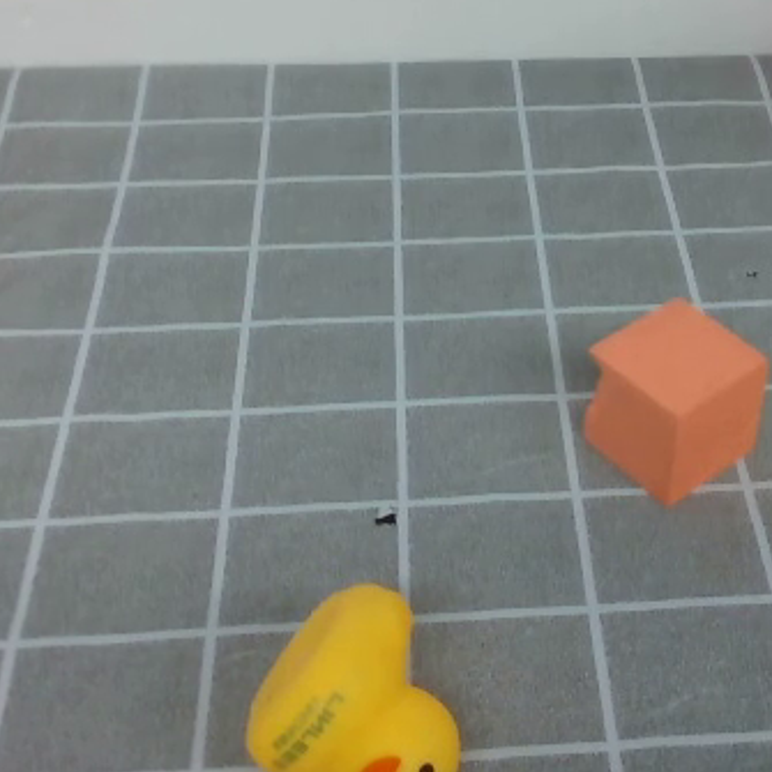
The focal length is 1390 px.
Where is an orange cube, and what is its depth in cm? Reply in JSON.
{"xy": [680, 390], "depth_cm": 38.2}
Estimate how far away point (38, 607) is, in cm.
36.8
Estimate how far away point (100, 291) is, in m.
0.469
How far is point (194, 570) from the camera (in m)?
0.378
